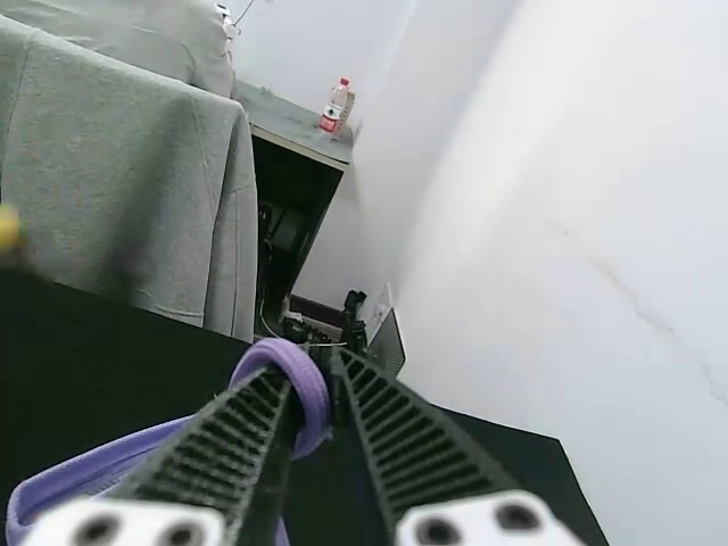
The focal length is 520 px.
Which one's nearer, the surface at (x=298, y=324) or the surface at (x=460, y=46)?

the surface at (x=460, y=46)

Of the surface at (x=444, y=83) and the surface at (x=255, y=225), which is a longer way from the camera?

the surface at (x=444, y=83)

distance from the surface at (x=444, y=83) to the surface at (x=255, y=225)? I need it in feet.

about 3.8 feet

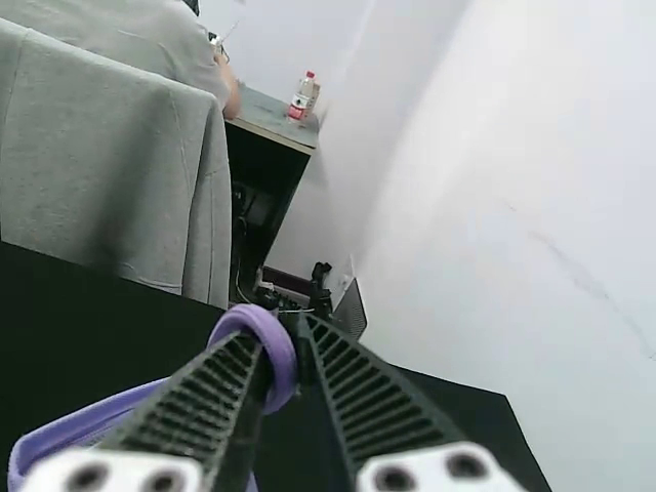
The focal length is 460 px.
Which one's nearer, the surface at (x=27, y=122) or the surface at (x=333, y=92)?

the surface at (x=27, y=122)

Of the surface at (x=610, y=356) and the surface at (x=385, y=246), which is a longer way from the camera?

the surface at (x=385, y=246)

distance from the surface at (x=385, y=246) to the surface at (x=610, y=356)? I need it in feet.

about 3.0 feet

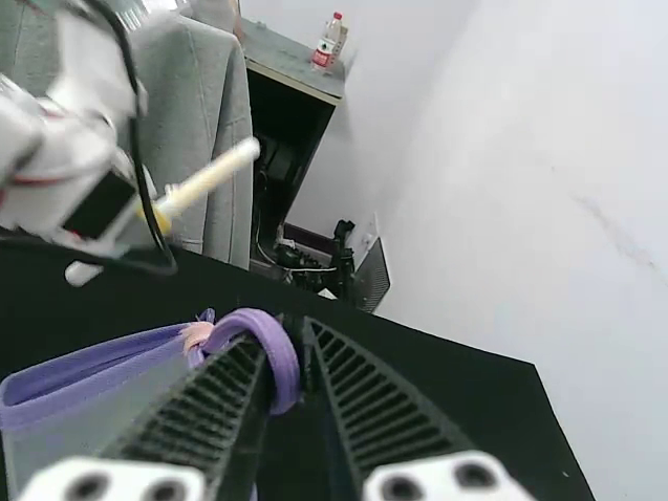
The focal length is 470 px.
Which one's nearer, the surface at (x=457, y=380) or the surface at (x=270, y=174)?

the surface at (x=457, y=380)

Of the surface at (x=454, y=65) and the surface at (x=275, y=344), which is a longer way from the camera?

the surface at (x=454, y=65)

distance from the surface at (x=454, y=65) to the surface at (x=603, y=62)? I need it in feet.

about 2.5 feet

